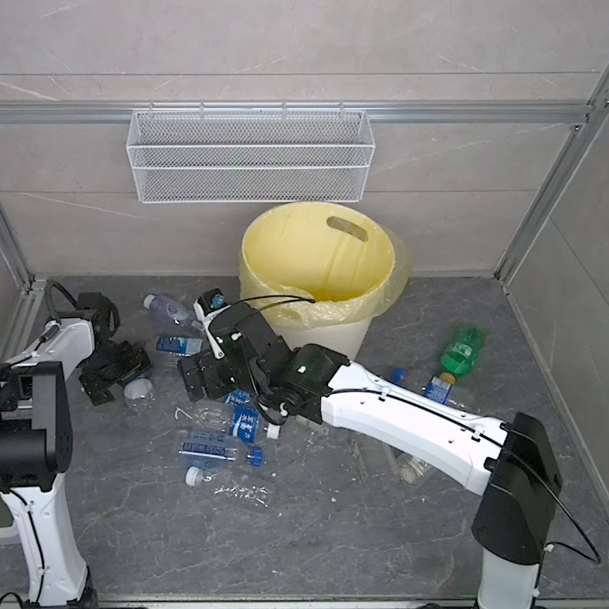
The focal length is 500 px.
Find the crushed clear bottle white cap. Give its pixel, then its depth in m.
(195, 477), 0.880 m
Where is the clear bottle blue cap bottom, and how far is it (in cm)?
(201, 442), 88.5 cm
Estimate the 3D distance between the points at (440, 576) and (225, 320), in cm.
56.5
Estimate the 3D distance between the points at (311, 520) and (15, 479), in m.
0.50
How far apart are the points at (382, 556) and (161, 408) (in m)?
0.48
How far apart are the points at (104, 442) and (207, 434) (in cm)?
20.8
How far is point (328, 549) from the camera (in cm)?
83.2
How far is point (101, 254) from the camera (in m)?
1.20
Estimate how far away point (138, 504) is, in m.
0.88
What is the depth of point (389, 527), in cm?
85.6
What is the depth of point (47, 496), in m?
0.57
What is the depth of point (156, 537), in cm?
83.9
